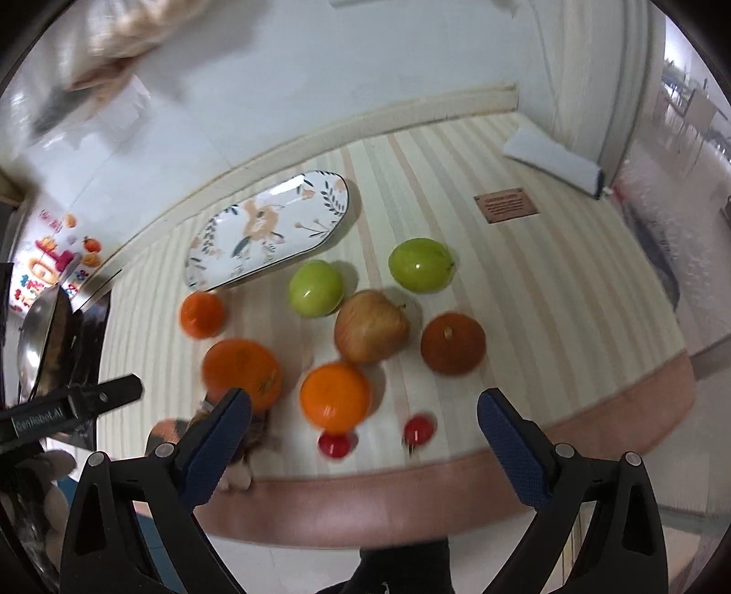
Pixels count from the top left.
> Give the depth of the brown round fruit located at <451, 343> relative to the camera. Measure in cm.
I'd estimate 20.4 centimeters.
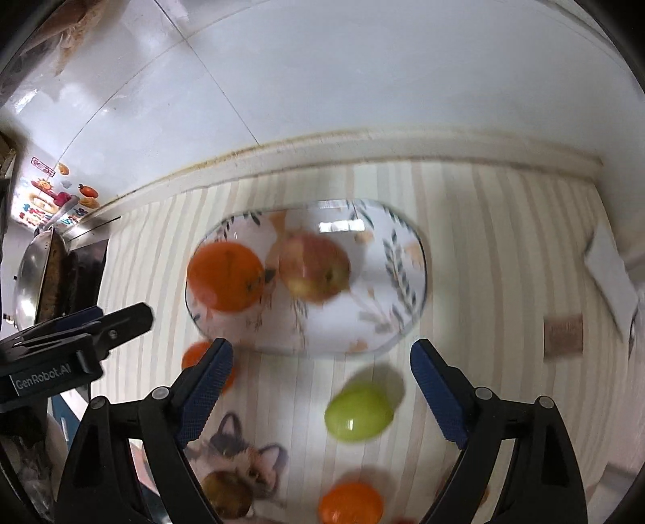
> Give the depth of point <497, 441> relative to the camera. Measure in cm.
I'd estimate 4.4 centimeters.
